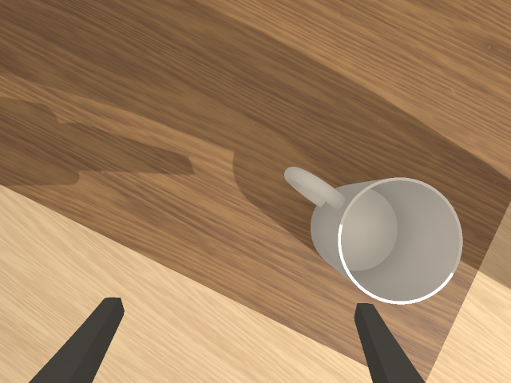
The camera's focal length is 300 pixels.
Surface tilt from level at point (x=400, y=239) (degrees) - 88°
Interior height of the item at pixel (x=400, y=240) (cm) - 7.3 cm
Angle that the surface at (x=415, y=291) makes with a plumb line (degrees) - 0°
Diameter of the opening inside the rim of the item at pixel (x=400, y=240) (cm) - 7.2 cm
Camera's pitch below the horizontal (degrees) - 88°
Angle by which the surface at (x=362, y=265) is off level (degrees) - 1°
